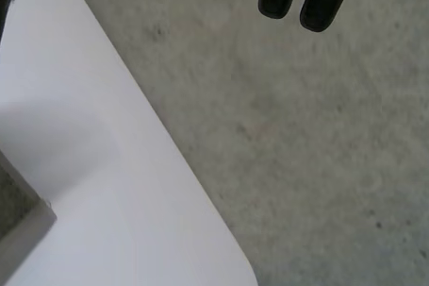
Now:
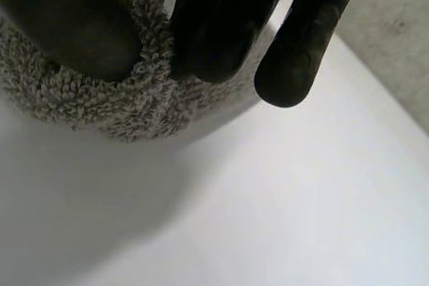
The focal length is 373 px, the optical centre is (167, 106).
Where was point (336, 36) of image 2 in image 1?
[102, 33]
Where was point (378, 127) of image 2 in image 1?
[100, 132]
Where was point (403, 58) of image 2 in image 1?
[157, 64]
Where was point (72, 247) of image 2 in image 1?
out of view
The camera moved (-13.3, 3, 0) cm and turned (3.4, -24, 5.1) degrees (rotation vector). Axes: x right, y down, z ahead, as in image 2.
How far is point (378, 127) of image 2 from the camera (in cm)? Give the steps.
Same point in image 1: (100, 132)
Lens distortion: small
Corrected for the turn = (100, 132) rotated by (-3.4, 24, -5.1) degrees = (262, 154)
Disparity in x = 262 − 378 = -116 px
Pixels from centre = 262 − 167 = 95 px
Depth = (focal length × move right − pixels from centre × move ahead) / disparity = (373 × (-13.3) − 95 × 0) / (-116) = (-4960.9 − 0) / (-116) = -4960.9 / (-116) = 42.8 cm
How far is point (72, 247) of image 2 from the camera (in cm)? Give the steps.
Same point in image 1: out of view, so can't triangulate
Estimated depth ≈ 13.1 cm
